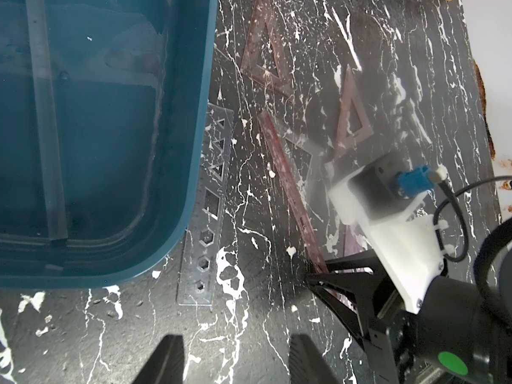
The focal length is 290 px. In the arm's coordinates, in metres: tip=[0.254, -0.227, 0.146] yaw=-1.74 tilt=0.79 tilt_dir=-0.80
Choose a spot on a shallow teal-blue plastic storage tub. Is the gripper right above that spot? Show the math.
Shallow teal-blue plastic storage tub: at (25, 54)
Spot straight below the gripper: (145, 285)
Gap right in the image: about -0.084 m
Gap up in the image: about 0.145 m
Image right, in the arm's axes = (cos(yaw), sin(yaw)) = (cos(-1.74), sin(-1.74)) = (-0.168, -0.986)
Image up, in the arm's axes = (-sin(yaw), cos(yaw)) = (0.986, -0.168)
Move = gap right * image right + gap up * image up = -0.084 * (-0.168, -0.986) + 0.145 * (0.986, -0.168) = (0.157, 0.058) m
Goal = tip + move = (0.254, -0.227) + (0.157, 0.058) = (0.411, -0.169) m
Length of the move = sqrt(0.157^2 + 0.058^2) = 0.167 m
Lined up (within 0.02 m)? 0.167 >= 0.02, so no
